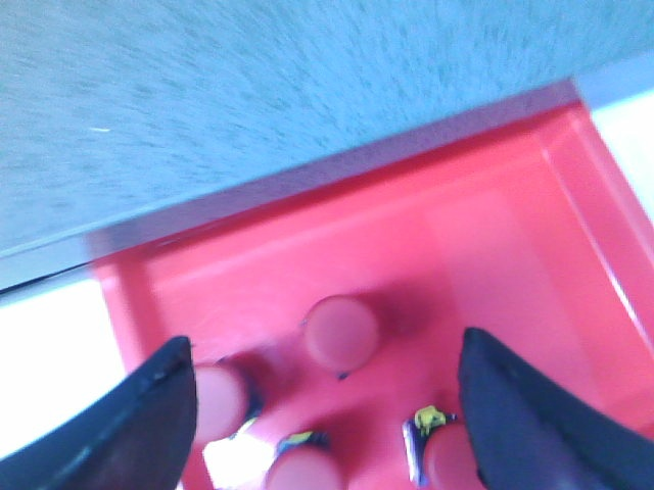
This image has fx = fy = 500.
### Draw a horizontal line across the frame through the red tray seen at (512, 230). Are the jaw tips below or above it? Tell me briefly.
The jaw tips appear below the red tray seen at (512, 230) in the frame.

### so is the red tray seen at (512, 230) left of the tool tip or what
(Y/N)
N.

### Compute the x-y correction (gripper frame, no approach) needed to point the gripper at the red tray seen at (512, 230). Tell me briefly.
It's 121 mm to the right and 45 mm down.

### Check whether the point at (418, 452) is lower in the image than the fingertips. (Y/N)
Y.

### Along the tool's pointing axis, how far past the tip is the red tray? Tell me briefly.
About 219 mm along the axis.

